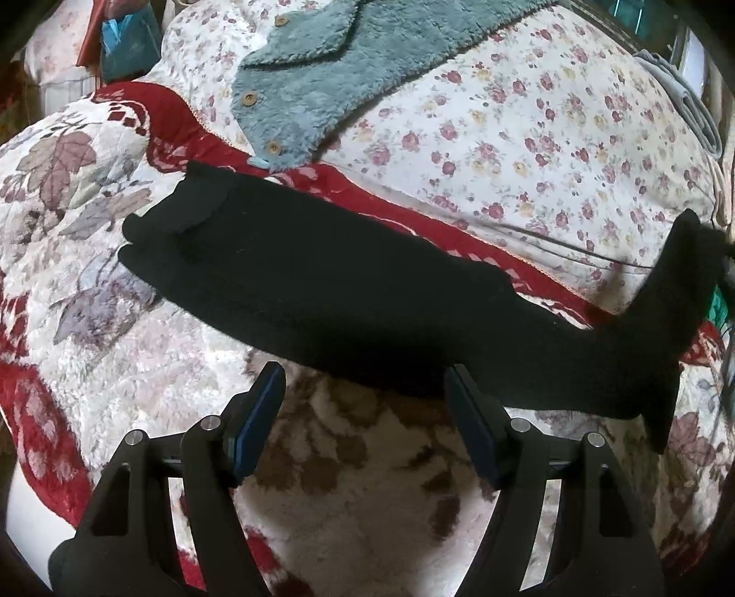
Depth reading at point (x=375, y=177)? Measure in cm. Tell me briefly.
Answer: Looks like 38.3 centimeters.
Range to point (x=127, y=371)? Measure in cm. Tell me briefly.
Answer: Point (x=127, y=371) sits about 11.7 centimeters away.
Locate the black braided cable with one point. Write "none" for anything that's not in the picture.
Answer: none
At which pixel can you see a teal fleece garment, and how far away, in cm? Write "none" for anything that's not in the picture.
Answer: (x=349, y=69), 31.6 centimeters
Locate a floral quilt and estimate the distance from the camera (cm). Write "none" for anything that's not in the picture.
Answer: (x=528, y=123), 31.9 centimeters
